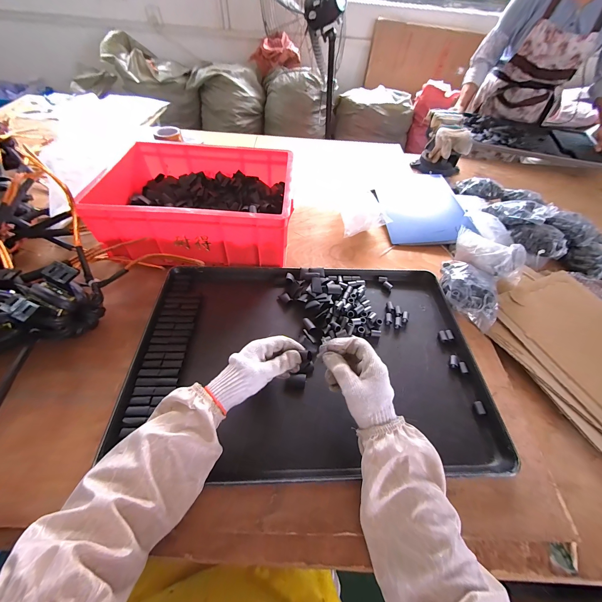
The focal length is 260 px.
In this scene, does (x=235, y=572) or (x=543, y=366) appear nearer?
(x=235, y=572)

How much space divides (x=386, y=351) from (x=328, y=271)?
211mm

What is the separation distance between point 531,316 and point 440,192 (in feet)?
1.523

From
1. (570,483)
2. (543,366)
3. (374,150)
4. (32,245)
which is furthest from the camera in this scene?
(374,150)

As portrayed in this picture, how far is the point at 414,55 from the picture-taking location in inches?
78.06

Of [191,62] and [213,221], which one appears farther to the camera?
[191,62]

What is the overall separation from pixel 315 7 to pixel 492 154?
116.6cm

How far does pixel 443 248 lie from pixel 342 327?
1.298ft

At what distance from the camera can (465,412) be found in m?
0.440

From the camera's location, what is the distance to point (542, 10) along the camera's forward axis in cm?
97.7

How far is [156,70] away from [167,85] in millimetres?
100

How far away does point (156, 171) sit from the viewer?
2.247 feet

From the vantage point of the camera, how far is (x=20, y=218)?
0.606 m

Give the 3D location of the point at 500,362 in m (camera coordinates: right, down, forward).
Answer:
(0.383, 0.118, 0.504)

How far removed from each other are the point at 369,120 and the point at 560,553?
91.42 inches

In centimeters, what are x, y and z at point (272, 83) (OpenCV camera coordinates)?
(-21.3, -159.9, 192.9)

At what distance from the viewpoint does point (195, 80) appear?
1.823m

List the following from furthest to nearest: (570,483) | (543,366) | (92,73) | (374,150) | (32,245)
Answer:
(92,73) > (374,150) > (32,245) > (543,366) > (570,483)

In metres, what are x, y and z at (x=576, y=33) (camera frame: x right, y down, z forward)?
(1.009, -0.981, 0.961)

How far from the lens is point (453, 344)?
1.680 ft

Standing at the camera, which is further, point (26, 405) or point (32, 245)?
point (32, 245)

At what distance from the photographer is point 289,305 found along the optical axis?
1.783 ft

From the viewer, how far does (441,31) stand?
187.3 cm
